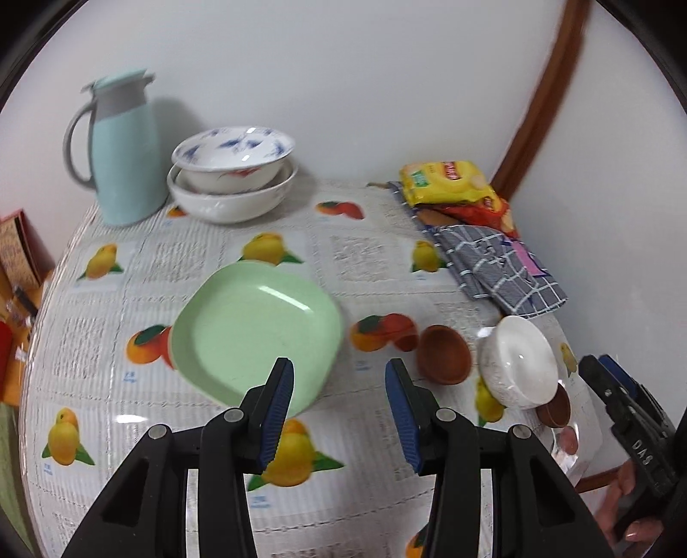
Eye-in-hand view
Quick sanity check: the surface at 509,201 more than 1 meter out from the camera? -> No
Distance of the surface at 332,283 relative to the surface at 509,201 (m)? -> Straight line: 0.633 meters.
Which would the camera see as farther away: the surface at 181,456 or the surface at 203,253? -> The surface at 203,253 is the more distant one.
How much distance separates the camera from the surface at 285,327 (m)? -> Approximately 0.256 meters.
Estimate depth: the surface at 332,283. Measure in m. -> Around 0.323 meters.
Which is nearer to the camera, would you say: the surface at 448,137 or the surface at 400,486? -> The surface at 400,486 is closer to the camera.
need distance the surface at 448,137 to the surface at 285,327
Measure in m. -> It comes to 0.552 meters.
